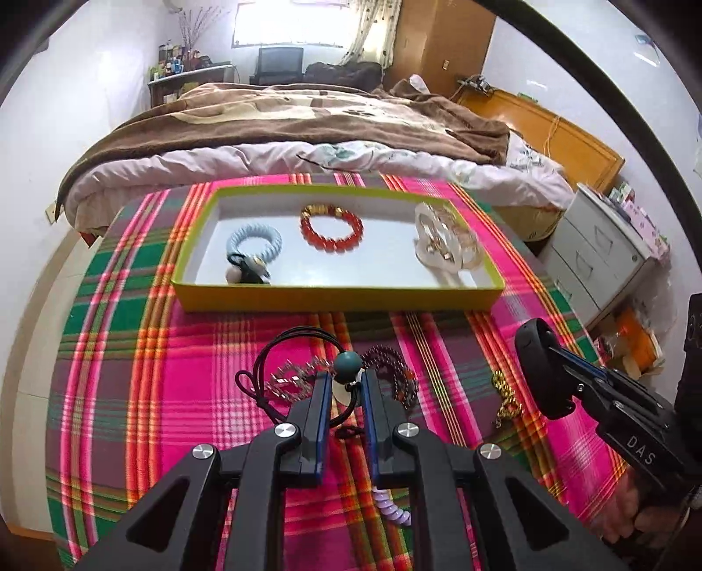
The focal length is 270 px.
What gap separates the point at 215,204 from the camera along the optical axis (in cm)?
25.2

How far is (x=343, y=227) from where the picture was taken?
0.281 metres

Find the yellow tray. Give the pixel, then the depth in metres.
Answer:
(338, 297), 0.195 metres

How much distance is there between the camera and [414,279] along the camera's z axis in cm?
24.8

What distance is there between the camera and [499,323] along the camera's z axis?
9.19 inches

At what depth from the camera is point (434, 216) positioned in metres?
0.242

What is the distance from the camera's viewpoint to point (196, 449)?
6.4cm

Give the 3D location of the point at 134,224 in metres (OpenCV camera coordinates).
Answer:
(-0.268, -0.104, 0.248)

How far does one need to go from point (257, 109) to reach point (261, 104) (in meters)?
0.043

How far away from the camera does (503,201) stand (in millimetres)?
751

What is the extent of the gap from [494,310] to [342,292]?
160 mm

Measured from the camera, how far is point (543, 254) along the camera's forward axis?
2.982 feet

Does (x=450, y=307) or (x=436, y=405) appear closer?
(x=436, y=405)

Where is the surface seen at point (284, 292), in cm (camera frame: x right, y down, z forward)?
(-4.4, -1.0, 18.3)

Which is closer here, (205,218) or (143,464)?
(143,464)

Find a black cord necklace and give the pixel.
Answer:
(303, 341)

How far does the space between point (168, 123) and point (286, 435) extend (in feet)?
3.013

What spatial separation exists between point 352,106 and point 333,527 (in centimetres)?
144.1

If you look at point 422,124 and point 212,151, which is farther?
point 422,124
